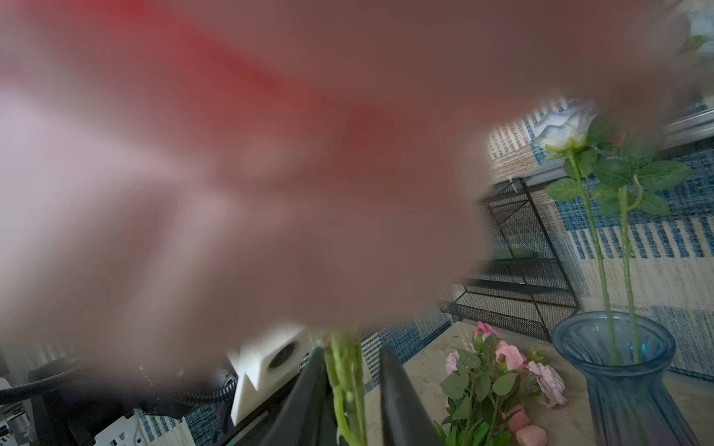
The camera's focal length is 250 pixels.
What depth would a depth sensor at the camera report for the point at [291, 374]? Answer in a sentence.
Looking through the camera, the point at [291, 374] is about 207 millimetres away.
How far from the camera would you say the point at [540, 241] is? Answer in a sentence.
The depth at the point at [540, 241] is 564 millimetres.
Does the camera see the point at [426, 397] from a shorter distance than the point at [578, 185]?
Nope
